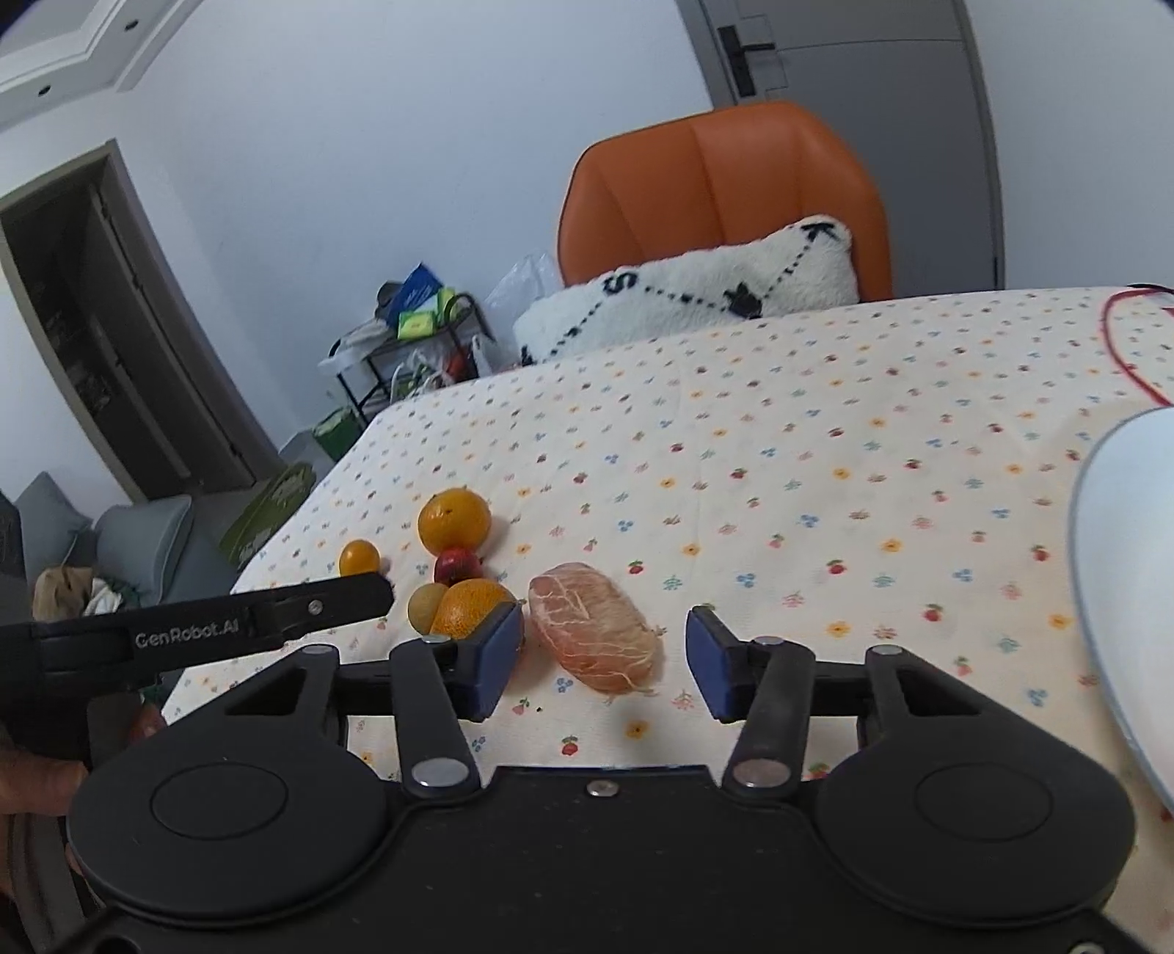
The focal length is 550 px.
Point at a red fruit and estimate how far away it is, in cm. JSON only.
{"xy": [454, 564], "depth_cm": 25.5}
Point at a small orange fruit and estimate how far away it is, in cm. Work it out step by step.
Location: (454, 521)
Edge pixels: (417, 524), (491, 517)
Size in the image = √((491 − 417)² + (524 − 517)²) = 74 px
Real size ≈ 3.9 cm
Distance from the camera = focal length × real size ÷ size in the image = 550 × 3.9 ÷ 74 = 29.0 cm
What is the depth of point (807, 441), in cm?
27.1
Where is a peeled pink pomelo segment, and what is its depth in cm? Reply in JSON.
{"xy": [580, 614], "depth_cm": 20.0}
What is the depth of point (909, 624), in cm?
17.3
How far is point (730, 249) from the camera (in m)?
0.692
